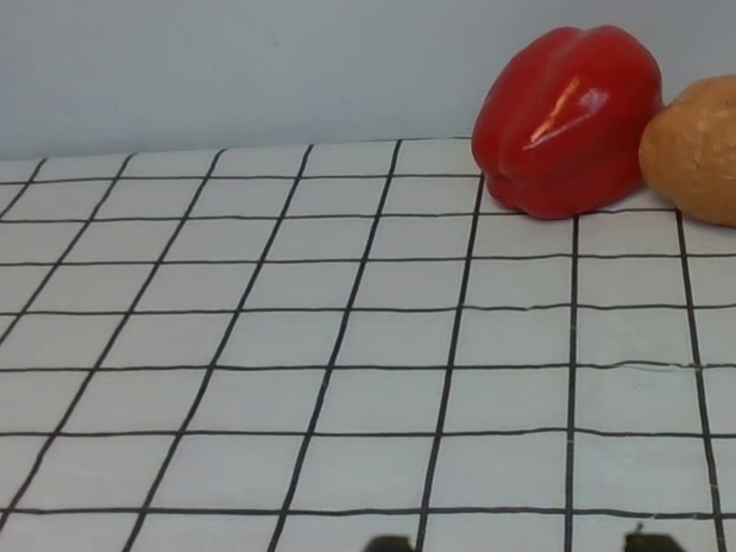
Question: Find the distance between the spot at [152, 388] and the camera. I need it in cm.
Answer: Close to 40.0 cm.

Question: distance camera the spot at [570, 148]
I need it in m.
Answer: Estimated at 0.441 m.

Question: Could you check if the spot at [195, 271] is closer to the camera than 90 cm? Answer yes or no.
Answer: yes

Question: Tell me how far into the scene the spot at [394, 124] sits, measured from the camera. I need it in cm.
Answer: Depth: 54.2 cm.

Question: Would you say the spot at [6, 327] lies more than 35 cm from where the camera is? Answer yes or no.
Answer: yes

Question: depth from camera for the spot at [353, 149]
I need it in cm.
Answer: Roughly 54.0 cm.

